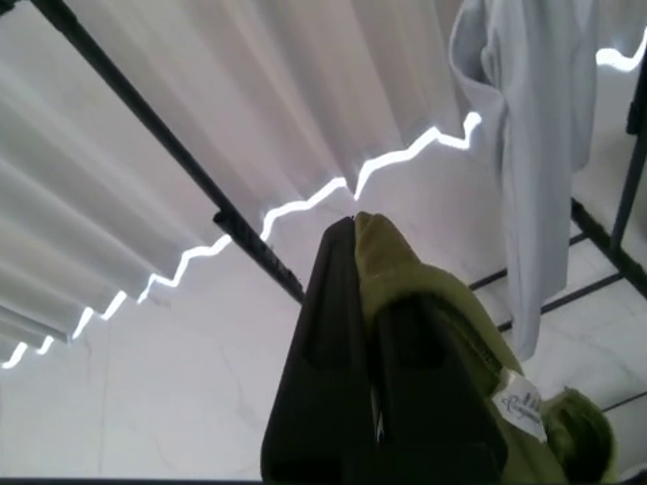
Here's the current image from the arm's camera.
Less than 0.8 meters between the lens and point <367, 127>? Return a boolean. false
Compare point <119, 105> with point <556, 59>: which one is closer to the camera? For point <119, 105> versus point <556, 59>, closer to the camera is point <556, 59>.
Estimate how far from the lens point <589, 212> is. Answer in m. Looking through the camera, point <589, 212> is about 1.24 meters away.
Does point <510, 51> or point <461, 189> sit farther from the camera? Given point <510, 51> and point <461, 189>, the farther one from the lens is point <461, 189>.
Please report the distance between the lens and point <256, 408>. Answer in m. Point <256, 408> sits 1.29 meters from the camera.
